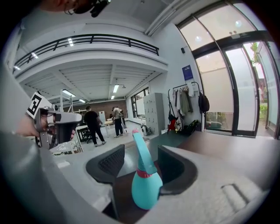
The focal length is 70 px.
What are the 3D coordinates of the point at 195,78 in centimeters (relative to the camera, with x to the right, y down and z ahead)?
(154.0, -99.2, 144.6)

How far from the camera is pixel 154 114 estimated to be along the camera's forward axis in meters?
2.699

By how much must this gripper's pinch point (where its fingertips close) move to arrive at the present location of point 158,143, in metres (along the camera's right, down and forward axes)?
(0.479, 0.737, 1.493)

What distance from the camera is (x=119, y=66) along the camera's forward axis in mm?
1952

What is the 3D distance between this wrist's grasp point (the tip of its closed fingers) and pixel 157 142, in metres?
1.784

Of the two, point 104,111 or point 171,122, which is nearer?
point 171,122

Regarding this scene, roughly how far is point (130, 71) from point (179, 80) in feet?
6.173

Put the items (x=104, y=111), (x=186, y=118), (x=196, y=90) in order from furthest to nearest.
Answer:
(x=104, y=111) → (x=186, y=118) → (x=196, y=90)

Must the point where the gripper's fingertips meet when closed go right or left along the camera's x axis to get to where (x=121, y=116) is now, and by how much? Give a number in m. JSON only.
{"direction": "left", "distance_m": 0.927}

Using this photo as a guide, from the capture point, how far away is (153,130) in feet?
9.598

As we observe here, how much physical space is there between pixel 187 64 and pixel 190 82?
0.578 m

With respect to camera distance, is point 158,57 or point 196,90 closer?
point 196,90

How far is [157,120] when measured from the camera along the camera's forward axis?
101.85 inches

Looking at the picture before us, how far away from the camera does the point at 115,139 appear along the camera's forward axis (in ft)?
9.540

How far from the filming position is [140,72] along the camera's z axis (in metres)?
2.626

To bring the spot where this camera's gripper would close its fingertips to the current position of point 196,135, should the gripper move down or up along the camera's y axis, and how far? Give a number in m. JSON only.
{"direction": "down", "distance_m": 0.115}

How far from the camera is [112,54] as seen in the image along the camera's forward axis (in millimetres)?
1263

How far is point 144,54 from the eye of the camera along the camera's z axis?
5.265ft

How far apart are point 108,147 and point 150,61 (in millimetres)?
3344

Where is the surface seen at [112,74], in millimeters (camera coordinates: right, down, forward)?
(-1015, -1403, 2125)

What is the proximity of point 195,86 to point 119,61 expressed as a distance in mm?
2150

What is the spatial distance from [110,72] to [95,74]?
63.0 cm

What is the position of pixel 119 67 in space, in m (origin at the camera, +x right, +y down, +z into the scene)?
(-0.768, -1.612, 2.025)

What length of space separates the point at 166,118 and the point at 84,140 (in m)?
4.185

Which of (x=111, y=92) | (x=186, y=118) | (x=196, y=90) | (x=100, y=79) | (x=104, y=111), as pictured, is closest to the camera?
(x=196, y=90)

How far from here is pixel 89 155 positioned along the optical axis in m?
1.515
